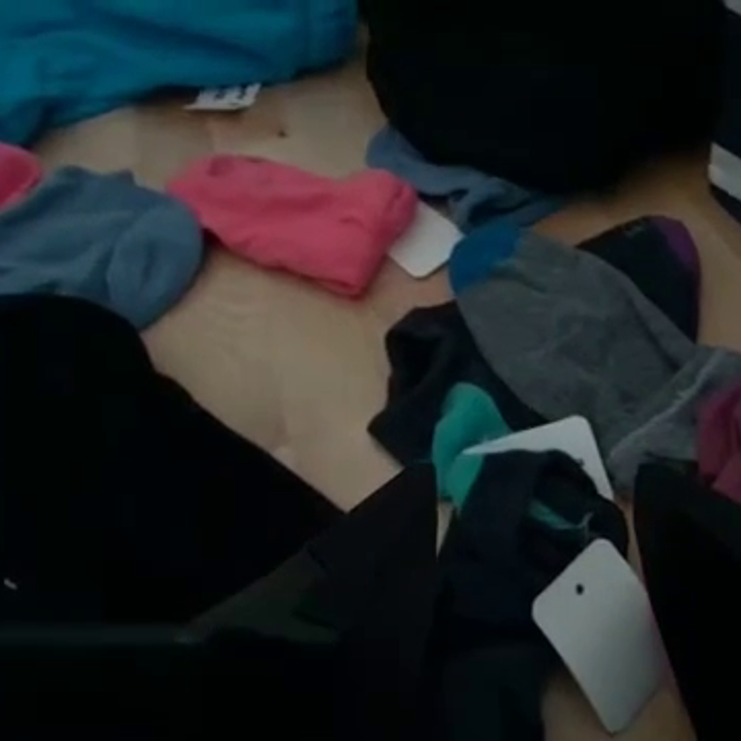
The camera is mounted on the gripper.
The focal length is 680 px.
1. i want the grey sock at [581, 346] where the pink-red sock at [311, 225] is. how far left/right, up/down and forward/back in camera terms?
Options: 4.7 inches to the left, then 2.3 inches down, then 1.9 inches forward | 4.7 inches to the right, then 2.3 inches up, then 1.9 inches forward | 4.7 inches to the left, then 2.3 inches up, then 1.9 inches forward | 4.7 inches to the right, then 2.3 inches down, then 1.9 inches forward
4.7 inches to the left, then 2.3 inches up, then 1.9 inches forward
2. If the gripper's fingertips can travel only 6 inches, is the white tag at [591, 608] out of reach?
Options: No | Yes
No
